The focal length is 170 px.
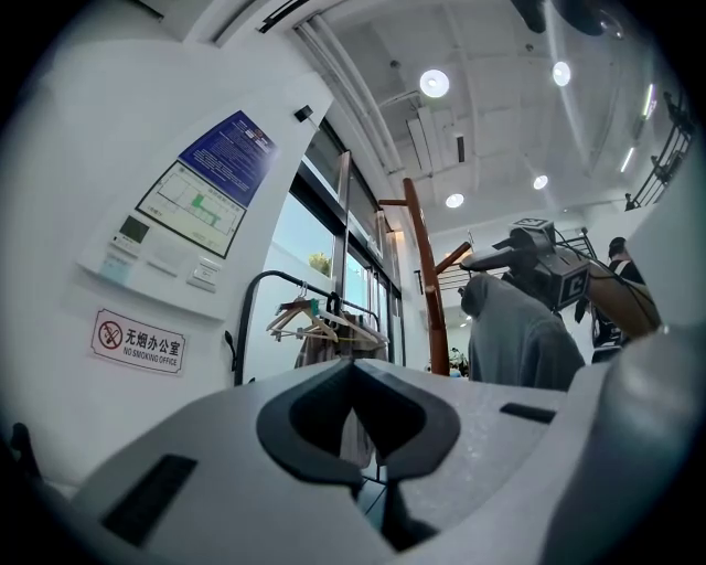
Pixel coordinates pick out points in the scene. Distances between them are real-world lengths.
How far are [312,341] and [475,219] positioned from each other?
5579 millimetres

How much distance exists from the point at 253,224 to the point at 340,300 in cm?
55.6

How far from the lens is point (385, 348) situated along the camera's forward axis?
0.838 m

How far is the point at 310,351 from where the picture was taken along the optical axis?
855 mm

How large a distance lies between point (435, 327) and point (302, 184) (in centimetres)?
148.5

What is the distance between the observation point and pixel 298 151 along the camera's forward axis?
2.750 feet

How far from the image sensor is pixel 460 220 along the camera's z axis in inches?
172.28

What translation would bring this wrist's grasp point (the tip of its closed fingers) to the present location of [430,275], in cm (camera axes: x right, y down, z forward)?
(15.0, -6.0, 20.4)

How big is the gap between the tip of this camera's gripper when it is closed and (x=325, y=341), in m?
0.764

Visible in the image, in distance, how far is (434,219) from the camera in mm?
4703

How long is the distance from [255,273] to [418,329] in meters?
3.829

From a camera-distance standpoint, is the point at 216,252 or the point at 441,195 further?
the point at 441,195

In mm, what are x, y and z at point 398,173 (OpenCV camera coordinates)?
(1016, -2255, 3162)

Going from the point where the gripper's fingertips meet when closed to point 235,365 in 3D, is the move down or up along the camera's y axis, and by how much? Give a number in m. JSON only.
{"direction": "down", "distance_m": 0.200}

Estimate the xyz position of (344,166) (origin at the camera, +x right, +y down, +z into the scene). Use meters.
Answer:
(-0.104, -1.771, 2.325)

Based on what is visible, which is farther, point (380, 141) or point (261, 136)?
point (380, 141)

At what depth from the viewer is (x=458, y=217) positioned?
14.479 ft

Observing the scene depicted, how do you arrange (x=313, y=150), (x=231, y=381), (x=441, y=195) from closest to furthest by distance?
(x=231, y=381) → (x=313, y=150) → (x=441, y=195)

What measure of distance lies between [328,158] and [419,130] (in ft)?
7.115

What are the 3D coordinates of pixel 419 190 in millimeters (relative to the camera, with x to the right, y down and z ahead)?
(1912, -2479, 4159)

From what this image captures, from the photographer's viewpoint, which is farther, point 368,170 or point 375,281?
point 368,170

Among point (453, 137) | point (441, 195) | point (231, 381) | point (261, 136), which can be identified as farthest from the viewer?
point (441, 195)

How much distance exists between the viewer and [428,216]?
15.672 ft

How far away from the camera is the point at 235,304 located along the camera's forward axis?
0.450 m

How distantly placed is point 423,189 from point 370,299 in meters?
3.807

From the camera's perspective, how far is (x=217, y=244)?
1.376 feet

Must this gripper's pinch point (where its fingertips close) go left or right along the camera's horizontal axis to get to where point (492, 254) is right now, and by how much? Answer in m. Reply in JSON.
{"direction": "right", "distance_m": 0.192}
